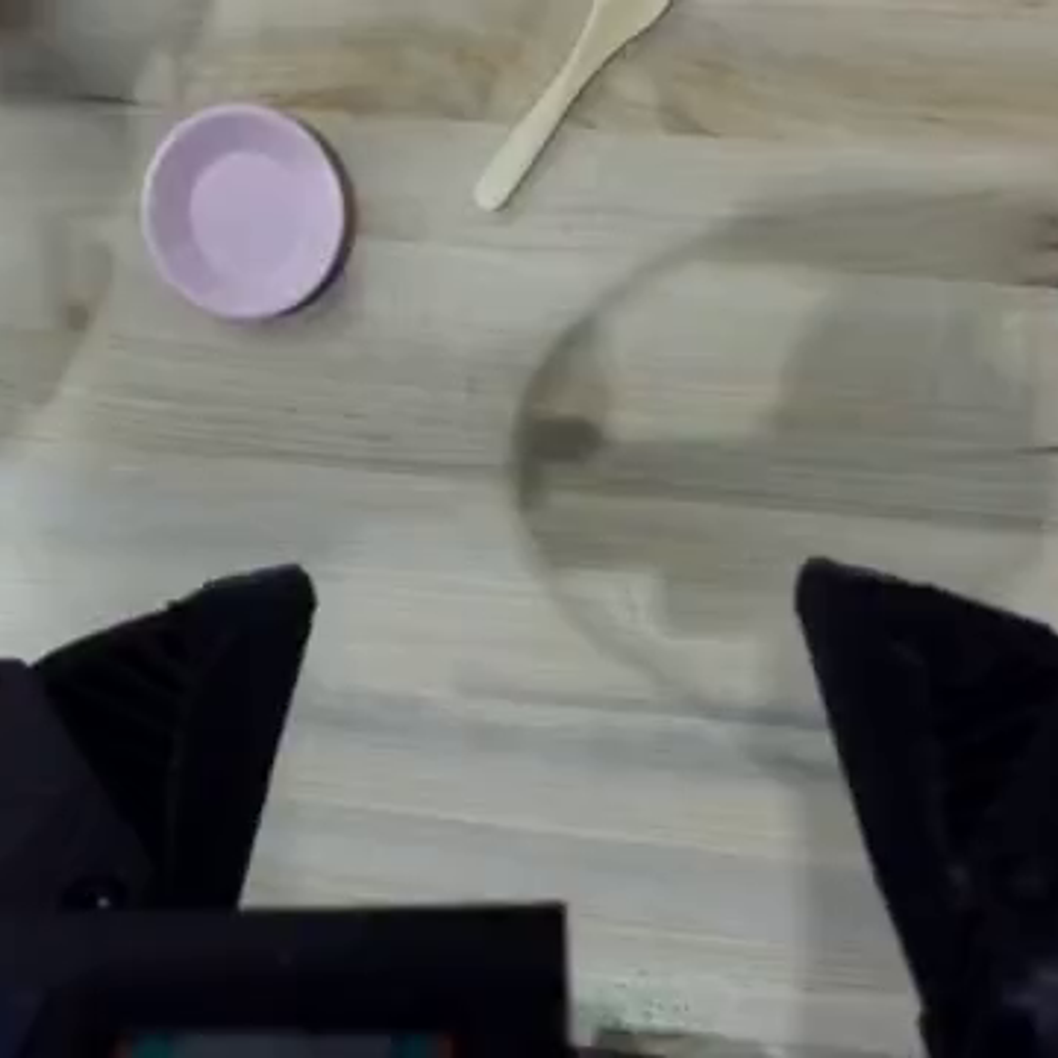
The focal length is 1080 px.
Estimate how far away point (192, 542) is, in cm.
44.5
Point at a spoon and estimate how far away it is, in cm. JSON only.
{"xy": [515, 157], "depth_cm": 40.0}
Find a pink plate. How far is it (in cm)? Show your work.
Location: (242, 204)
Endpoints: (243, 107), (243, 318)
Size in pixels = 318 - 107 = 211 px
True size ≈ 7.8 cm
Depth = focal length · true size / size in pixels = 1080 · 7.8 / 211 = 39.9 cm
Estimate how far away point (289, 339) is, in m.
0.426
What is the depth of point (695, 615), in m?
0.428
